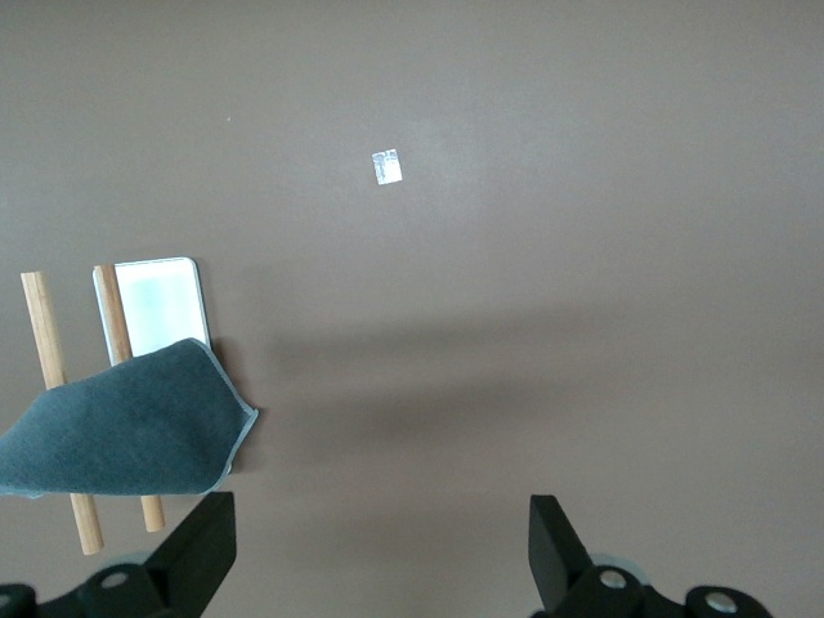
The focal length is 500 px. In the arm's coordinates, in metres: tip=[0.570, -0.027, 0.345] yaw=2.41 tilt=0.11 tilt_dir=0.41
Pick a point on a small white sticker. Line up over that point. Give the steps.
Small white sticker: pixel (388, 166)
Spot straight below the gripper: (422, 311)
Error right in the picture ≈ -0.031 m
Error up in the picture ≈ 0.143 m
Picture right, in the arm's axes = (cos(yaw), sin(yaw)) = (cos(2.41), sin(2.41)) = (-0.744, 0.668)
Picture up, in the arm's axes = (-sin(yaw), cos(yaw)) = (-0.668, -0.744)
Move = error right * picture right + error up * picture up = -0.031 * (-0.744, 0.668) + 0.143 * (-0.668, -0.744) = (-0.072, -0.127) m
Goal = tip + move = (0.570, -0.027) + (-0.072, -0.127) = (0.498, -0.154) m
Distance to move = sqrt((-0.072)^2 + (-0.127)^2) = 0.146 m
Lined up to begin with (within 0.02 m)? 0.146 >= 0.02, so no
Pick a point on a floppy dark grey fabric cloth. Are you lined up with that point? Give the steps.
Floppy dark grey fabric cloth: pixel (159, 424)
Spot straight below the gripper: (422, 311)
Error right in the picture ≈ -0.224 m
Error up in the picture ≈ -0.078 m
Picture right, in the arm's axes = (cos(yaw), sin(yaw)) = (cos(2.41), sin(2.41)) = (-0.744, 0.668)
Picture up, in the arm's axes = (-sin(yaw), cos(yaw)) = (-0.668, -0.744)
Move = error right * picture right + error up * picture up = -0.224 * (-0.744, 0.668) + (-0.078) * (-0.668, -0.744) = (0.219, -0.092) m
Goal = tip + move = (0.570, -0.027) + (0.219, -0.092) = (0.789, -0.119) m
Distance to move = sqrt(0.219^2 + (-0.092)^2) = 0.238 m
Lined up (within 0.02 m)? 0.238 >= 0.02, so no
